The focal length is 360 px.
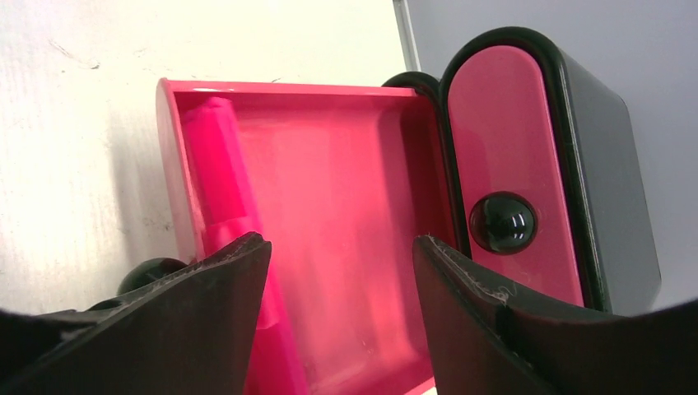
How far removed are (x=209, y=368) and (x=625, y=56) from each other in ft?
1.243

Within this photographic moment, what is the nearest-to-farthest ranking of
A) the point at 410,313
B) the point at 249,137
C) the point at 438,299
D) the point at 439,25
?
1. the point at 438,299
2. the point at 249,137
3. the point at 410,313
4. the point at 439,25

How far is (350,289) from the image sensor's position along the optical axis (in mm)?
208

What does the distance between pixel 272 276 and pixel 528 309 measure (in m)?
0.105

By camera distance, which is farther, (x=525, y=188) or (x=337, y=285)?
(x=337, y=285)

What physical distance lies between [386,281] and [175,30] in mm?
209

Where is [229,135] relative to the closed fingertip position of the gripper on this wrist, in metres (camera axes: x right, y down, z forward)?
(-0.047, -0.045, 0.004)

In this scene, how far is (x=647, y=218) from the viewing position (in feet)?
0.914

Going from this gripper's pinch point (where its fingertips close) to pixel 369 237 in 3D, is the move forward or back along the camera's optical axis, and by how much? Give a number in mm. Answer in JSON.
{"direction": "forward", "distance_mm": 70}

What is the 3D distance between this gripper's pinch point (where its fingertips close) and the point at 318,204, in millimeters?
58

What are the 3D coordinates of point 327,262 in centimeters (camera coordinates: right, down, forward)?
(-1.1, 3.7, 20.2)

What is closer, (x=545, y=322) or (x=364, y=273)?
(x=545, y=322)

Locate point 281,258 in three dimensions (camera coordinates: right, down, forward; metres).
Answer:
(-0.034, 0.032, 0.188)

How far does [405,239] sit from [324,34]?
20.6 centimetres

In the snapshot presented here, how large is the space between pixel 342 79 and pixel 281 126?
6.27 inches

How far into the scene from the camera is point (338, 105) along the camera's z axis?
0.199 meters

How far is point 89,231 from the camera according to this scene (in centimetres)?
18.2

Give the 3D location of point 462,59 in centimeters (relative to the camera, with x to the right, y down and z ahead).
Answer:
(6.3, -7.4, 19.2)

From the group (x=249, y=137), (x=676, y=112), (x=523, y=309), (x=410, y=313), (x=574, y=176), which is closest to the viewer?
(x=523, y=309)

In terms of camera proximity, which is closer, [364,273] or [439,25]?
[364,273]

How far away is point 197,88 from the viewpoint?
14.9 cm

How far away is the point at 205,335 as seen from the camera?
83 millimetres

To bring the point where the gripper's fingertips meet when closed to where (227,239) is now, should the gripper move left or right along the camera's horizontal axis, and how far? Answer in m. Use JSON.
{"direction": "left", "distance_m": 0.044}

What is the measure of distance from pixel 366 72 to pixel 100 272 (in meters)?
0.282

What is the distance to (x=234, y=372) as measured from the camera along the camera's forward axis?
10.5cm

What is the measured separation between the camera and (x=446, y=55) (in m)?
0.414

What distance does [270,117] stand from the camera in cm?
18.7
